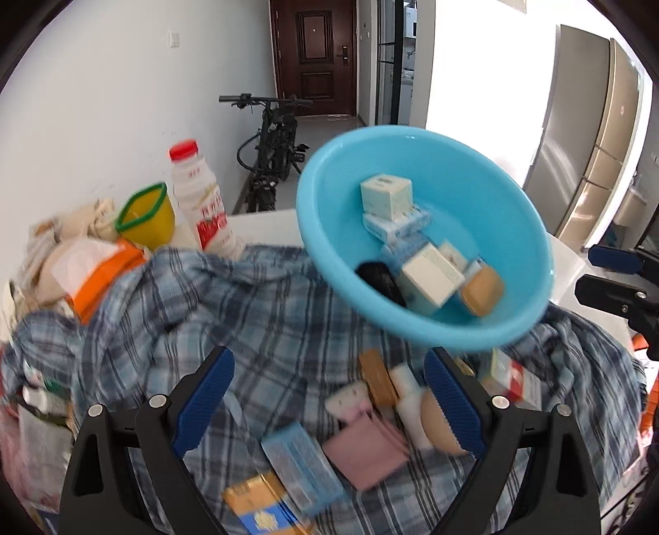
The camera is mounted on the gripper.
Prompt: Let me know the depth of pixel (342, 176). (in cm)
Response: About 29.1 centimeters from the camera.

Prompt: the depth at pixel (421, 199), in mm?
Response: Around 363 millimeters.

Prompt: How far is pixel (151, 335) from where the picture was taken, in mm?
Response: That's 210 millimeters.

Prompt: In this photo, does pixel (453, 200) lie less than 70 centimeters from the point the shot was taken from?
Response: Yep.

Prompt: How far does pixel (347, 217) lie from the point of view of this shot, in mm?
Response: Pixel (347, 217) sits about 327 millimeters away.

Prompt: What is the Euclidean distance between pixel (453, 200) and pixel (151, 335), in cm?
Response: roughly 43.6 centimeters

